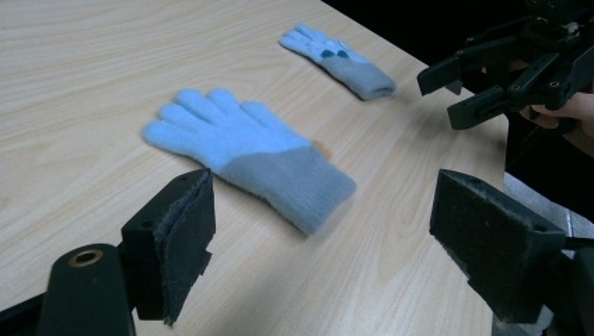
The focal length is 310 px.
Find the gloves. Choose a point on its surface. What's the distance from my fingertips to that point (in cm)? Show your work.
Where the fingertips would meet: pixel (323, 188), depth ~ 11.4 cm
Gloves: pixel (245, 157), depth ~ 18.4 cm
Forward = object depth - fingertip depth = 18.4 - 11.4 = 7.0 cm
Right of the fingertips ~ -4.1 cm
Down from the fingertips ~ -1.4 cm
Straight-line distance = sqrt(forward**2 + right**2 + down**2) = sqrt(7.0**2 + (-4.1)**2 + (-1.4)**2) = 8.2 cm
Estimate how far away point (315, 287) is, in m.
0.159
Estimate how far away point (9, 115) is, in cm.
16.6
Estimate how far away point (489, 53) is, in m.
0.275
